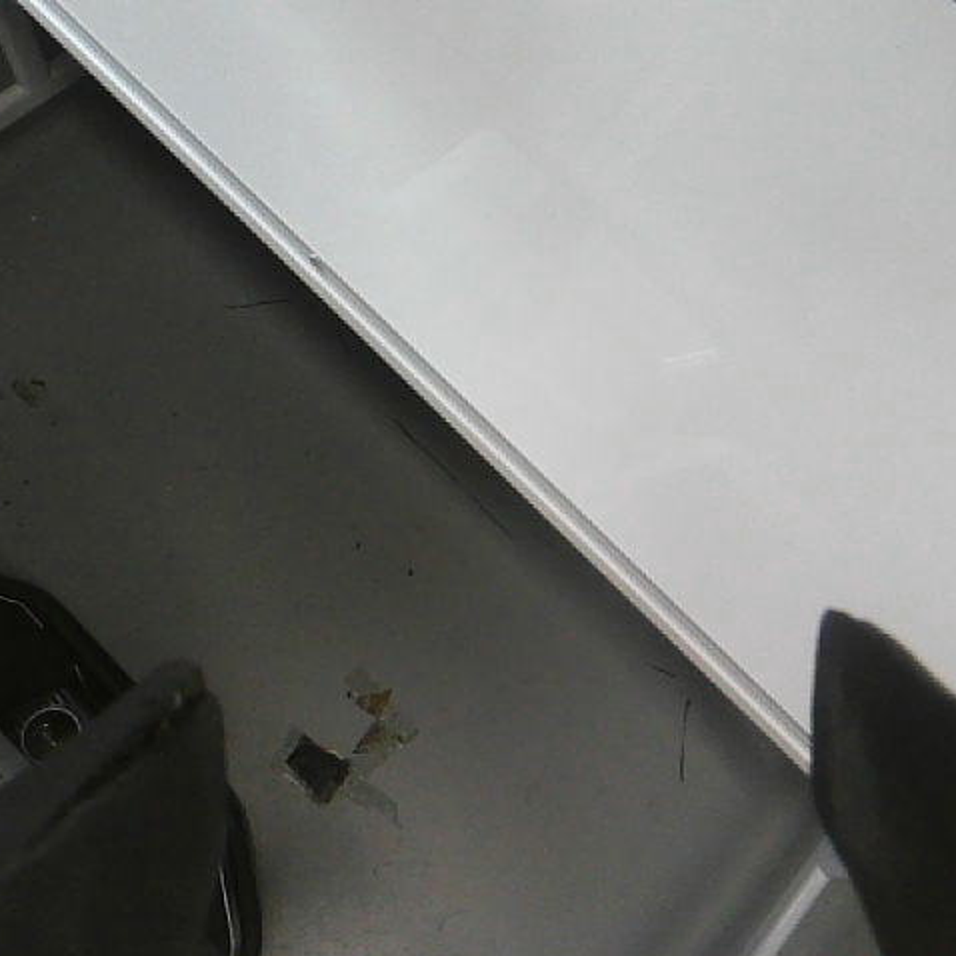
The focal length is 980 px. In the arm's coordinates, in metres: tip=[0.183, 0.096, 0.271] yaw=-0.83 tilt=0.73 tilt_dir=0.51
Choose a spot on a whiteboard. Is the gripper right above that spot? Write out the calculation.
Whiteboard: pixel (777, 285)
Where the gripper would land: (339, 806)
Gap right in the picture ≈ 0.139 m
Gap up in the picture ≈ 0.179 m
Picture right, in the arm's axes = (cos(yaw), sin(yaw)) = (cos(-0.83), sin(-0.83)) = (0.675, -0.738)
Picture up, in the arm's axes = (-sin(yaw), cos(yaw)) = (0.738, 0.675)
Move = gap right * picture right + gap up * picture up = 0.139 * (0.675, -0.738) + 0.179 * (0.738, 0.675) = (0.226, 0.018) m
New position = tip + move = (0.183, 0.096) + (0.226, 0.018) = (0.409, 0.114) m
Distance to move = sqrt(0.226^2 + 0.018^2) = 0.227 m
Lined up (within 0.02 m)? 0.227 >= 0.02, so no
